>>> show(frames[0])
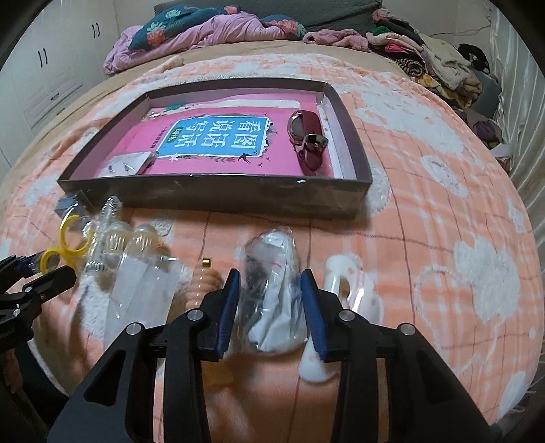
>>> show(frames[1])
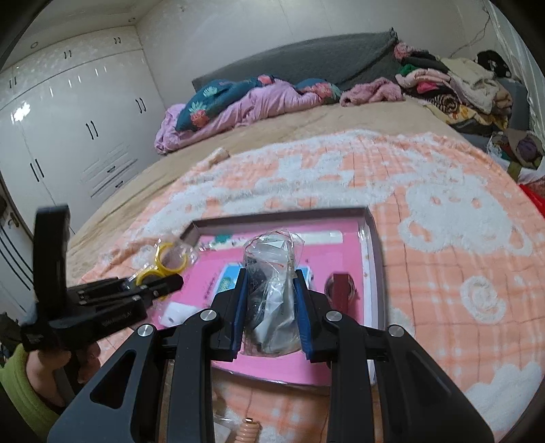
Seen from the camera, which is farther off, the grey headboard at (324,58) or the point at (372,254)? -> The grey headboard at (324,58) is more distant.
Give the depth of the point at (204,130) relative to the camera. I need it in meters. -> Estimated at 1.371 m.
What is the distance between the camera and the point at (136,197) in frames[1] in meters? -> Close to 0.822 m.
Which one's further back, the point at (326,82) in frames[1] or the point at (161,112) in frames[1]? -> It's the point at (161,112) in frames[1].
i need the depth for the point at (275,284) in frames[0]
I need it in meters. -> It's about 0.106 m away.
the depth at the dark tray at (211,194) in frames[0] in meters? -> It's about 0.139 m away.
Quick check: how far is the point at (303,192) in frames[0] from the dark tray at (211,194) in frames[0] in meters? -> 0.062 m
